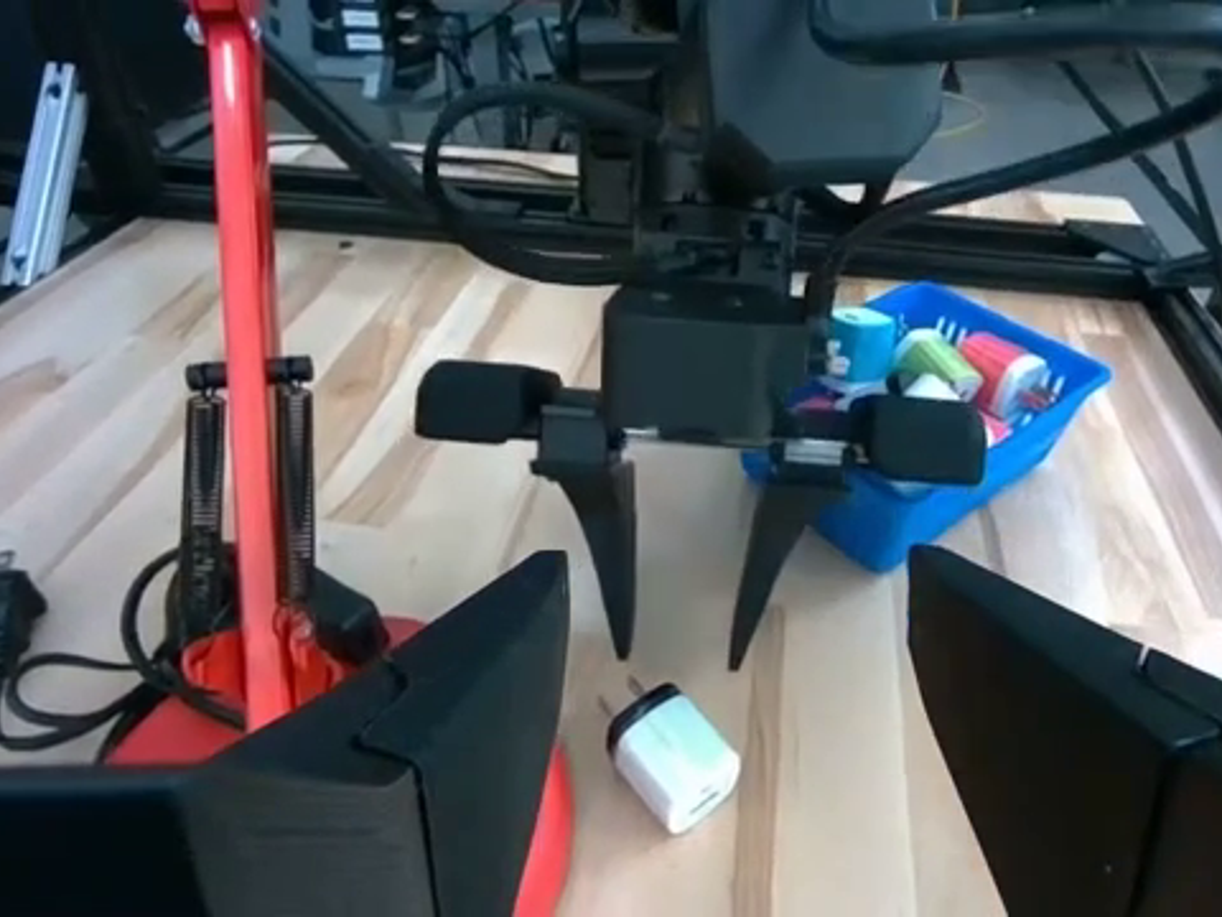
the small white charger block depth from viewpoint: 263 mm.
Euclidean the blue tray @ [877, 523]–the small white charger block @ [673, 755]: 136 mm.
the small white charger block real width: 42 mm.
